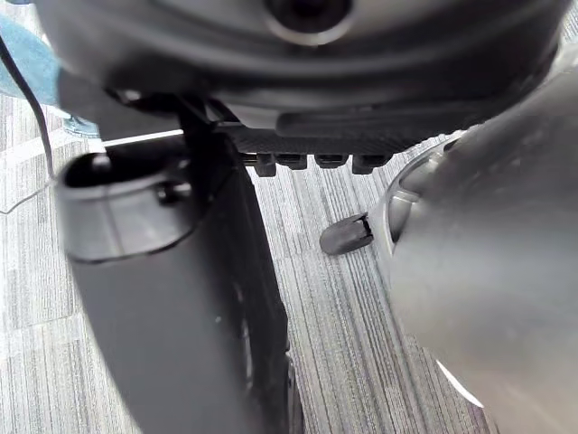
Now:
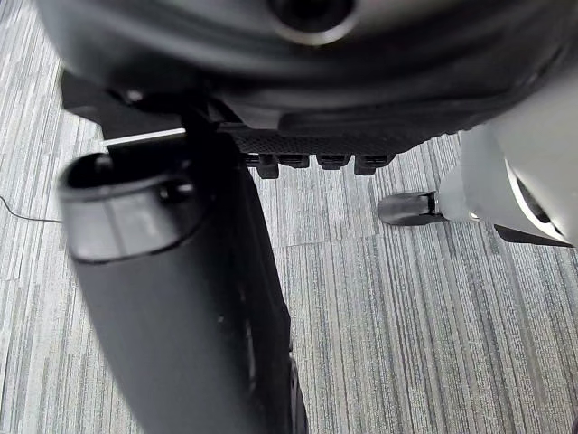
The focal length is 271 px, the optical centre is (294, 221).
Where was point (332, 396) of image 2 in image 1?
[313, 412]
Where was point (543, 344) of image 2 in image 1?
hidden
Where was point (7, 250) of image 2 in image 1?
out of view
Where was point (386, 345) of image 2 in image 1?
[358, 351]
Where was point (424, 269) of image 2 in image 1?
[383, 272]
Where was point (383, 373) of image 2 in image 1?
[358, 379]
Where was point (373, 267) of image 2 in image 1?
[336, 276]
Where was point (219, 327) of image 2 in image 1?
on the gripper
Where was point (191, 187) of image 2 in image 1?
on the gripper
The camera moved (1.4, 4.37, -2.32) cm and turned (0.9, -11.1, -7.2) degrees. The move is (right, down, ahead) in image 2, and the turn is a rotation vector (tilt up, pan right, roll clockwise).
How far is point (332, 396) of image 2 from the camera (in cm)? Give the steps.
Match in image 1: (313, 412)
Lens distortion: small
Without the rotation = (313, 412) rotated by (-0.9, 11.1, 7.2) degrees = (342, 427)
Disparity in y = 427 − 396 = 31 px
Pixels from centre = 427 − 221 = 206 px
Depth = (focal length × move down − pixels from centre × move ahead) ÷ disparity = (271 × 4.37 − 206 × (-2.32)) ÷ 31 = (1184.27 − (-477.92)) ÷ 31 = 1662.19 ÷ 31 = 53.6 cm
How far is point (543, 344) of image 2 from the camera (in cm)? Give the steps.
Match in image 1: hidden, so can't triangulate
Estimated depth ≈ 43.1 cm
